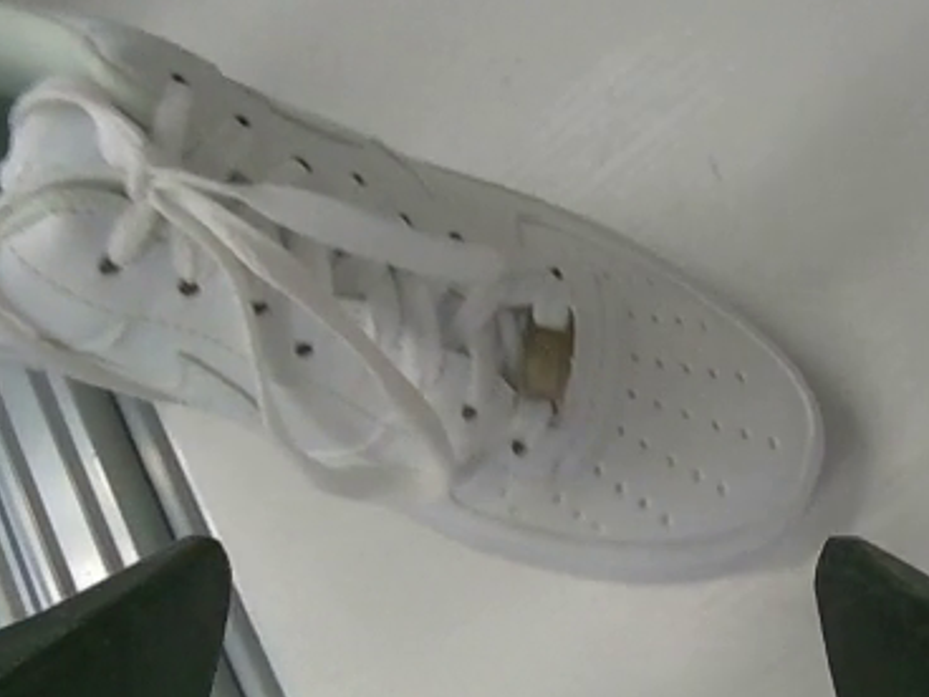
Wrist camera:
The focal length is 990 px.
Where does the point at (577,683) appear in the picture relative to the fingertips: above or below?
below
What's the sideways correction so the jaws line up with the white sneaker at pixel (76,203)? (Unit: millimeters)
80 mm left
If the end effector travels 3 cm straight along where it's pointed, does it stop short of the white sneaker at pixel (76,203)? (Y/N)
Y
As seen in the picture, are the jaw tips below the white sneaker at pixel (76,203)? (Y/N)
Y
